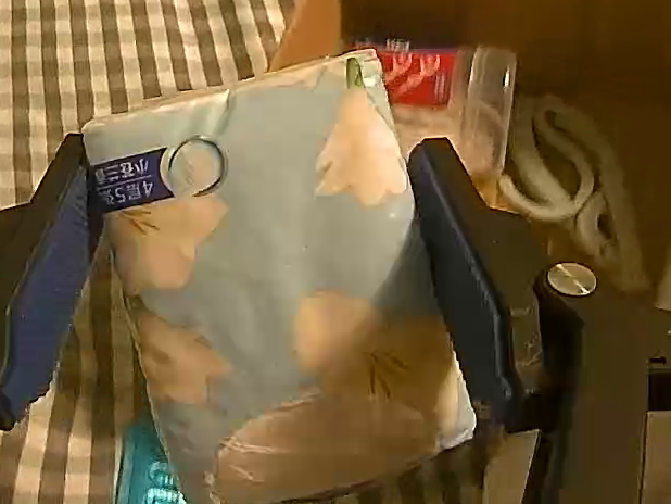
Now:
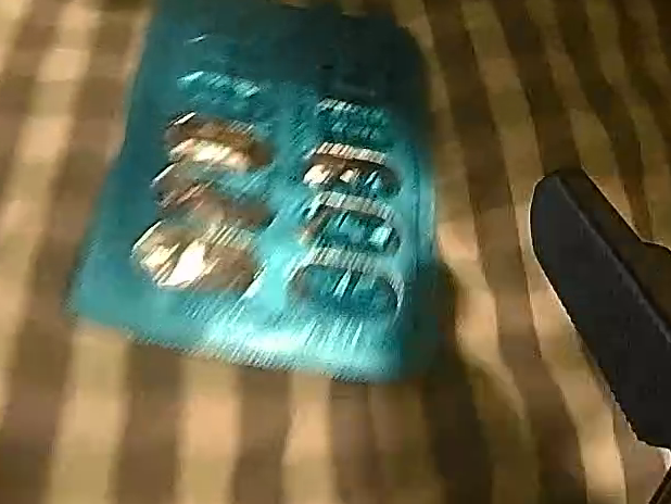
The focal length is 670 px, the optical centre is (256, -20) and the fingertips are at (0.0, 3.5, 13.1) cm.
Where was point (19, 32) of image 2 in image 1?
[43, 459]
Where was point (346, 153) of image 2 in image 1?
out of view
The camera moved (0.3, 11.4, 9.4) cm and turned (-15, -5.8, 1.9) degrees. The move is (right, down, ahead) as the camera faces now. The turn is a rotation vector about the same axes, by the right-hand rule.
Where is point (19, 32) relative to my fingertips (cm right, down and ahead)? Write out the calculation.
In image 1: (43, 459)
Lens distortion: too large to triangulate
Estimated depth ≈ 14.9 cm
Right of the camera ≈ -5.5 cm
Down from the camera ≈ 1.2 cm
Offset = (right, down, depth) − fingertips = (-5.5, 1.2, 14.9) − (0.0, 3.5, 13.1) = (-5.5, -2.3, 1.8) cm
Would the fingertips close on that exact spot? no
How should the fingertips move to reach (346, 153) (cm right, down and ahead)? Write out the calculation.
In image 1: out of view, so can't triangulate
Estimated depth ≈ 13.9 cm
Right of the camera = (x − centre x) × depth / focal length = (346 − 256) × 13.9 / 670 = 1.9 cm
Down from the camera = (y − centre y) × depth / focal length = (153 − (-20)) × 13.9 / 670 = 3.6 cm
Offset = (right, down, depth) − fingertips = (1.9, 3.6, 13.9) − (0.0, 3.5, 13.1) = (1.9, 0.1, 0.8) cm
Would the fingertips close on that exact spot? maybe
